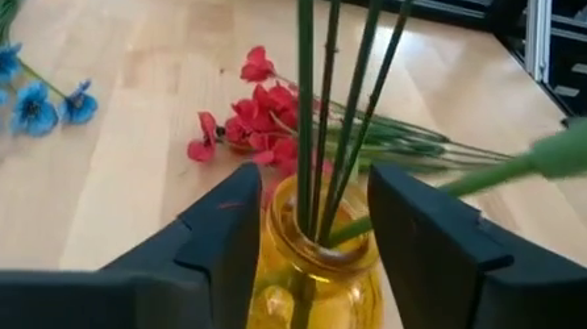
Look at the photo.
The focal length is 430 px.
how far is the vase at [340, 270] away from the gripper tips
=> 2.8 centimetres
